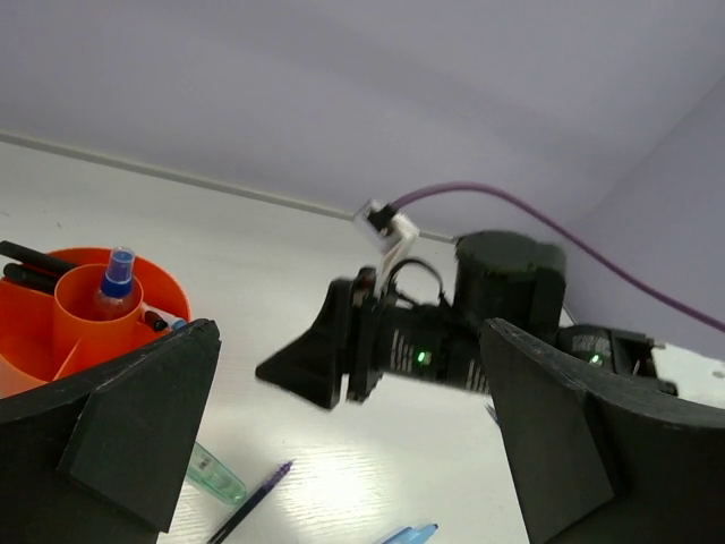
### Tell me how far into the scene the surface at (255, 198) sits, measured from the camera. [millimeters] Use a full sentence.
The estimated depth of the surface at (255, 198) from the camera is 734 mm.

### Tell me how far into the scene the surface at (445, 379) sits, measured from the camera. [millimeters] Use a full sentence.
The estimated depth of the surface at (445, 379) from the camera is 312 mm.

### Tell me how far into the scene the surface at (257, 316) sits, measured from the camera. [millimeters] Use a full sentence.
The estimated depth of the surface at (257, 316) from the camera is 556 mm.

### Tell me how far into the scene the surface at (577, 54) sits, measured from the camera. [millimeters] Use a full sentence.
The estimated depth of the surface at (577, 54) from the camera is 712 mm.

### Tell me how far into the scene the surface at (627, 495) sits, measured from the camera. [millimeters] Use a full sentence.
The estimated depth of the surface at (627, 495) from the camera is 68 mm.

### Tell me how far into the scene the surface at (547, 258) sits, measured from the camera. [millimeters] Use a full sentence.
The estimated depth of the surface at (547, 258) from the camera is 271 mm.

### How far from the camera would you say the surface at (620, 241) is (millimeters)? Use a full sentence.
The surface at (620, 241) sits 928 mm from the camera.

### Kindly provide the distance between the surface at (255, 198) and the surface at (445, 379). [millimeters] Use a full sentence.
From the surface at (255, 198) to the surface at (445, 379) it is 526 mm.

